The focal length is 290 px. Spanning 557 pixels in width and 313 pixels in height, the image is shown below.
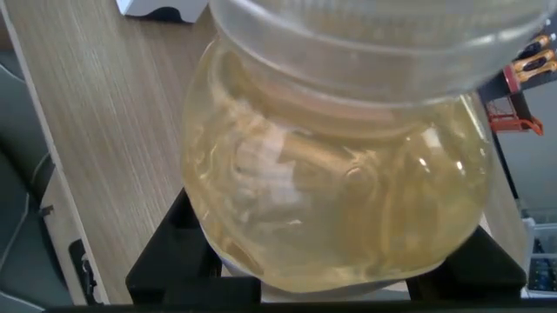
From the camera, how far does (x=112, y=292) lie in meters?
0.263

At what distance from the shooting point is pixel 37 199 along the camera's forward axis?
2.506 feet

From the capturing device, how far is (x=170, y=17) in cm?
39.5
